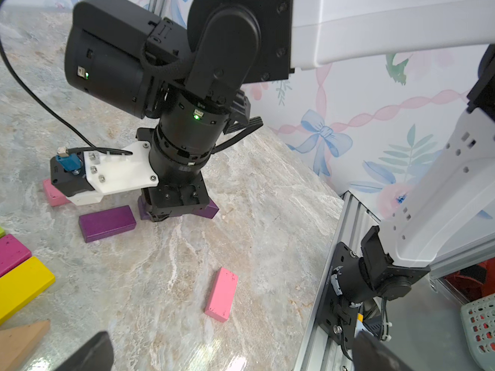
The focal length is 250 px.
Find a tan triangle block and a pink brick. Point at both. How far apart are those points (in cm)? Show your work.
Tan triangle block: at (11, 345), depth ≈ 20.1 cm
Pink brick: at (218, 309), depth ≈ 31.9 cm
Offset in the image plane ≈ 16.0 cm
Depth offset = 31.9 - 20.1 = 11.8 cm
Straight-line distance = sqrt(offset in the image plane^2 + depth offset^2) = sqrt(16.0^2 + 11.8^2) = 19.9 cm
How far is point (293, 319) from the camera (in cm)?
38.3
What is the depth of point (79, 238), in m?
0.30
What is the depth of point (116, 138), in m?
0.40
